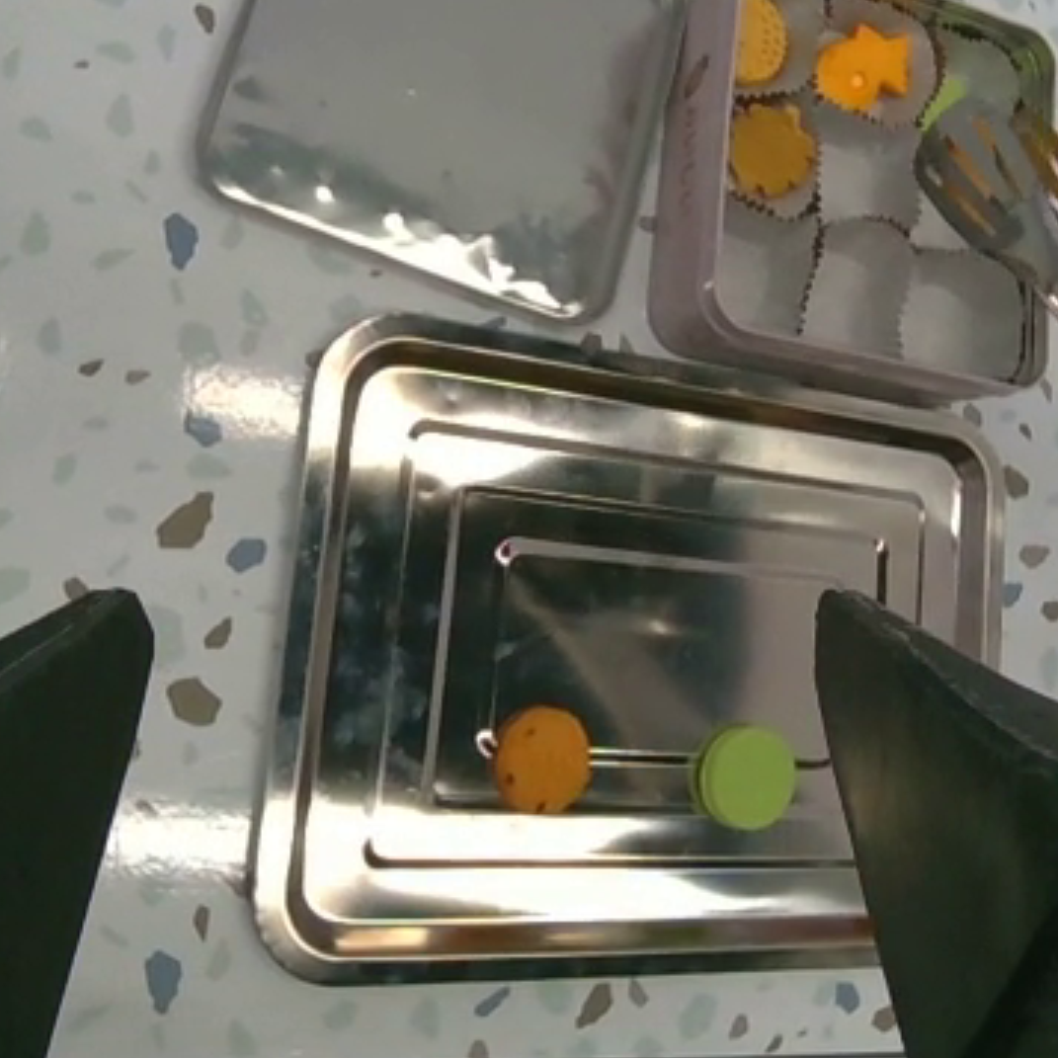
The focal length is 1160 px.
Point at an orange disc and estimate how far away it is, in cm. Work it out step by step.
Location: (543, 766)
Edge pixels: (540, 706), (540, 813)
Span in pixels = 813 - 706 = 107 px
Physical span ≈ 4.2 cm
Depth = focal length · physical span / span in pixels = 1160 · 4.2 / 107 = 45.5 cm
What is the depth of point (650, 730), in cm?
49.8
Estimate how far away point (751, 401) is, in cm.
53.0
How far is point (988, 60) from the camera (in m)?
0.570
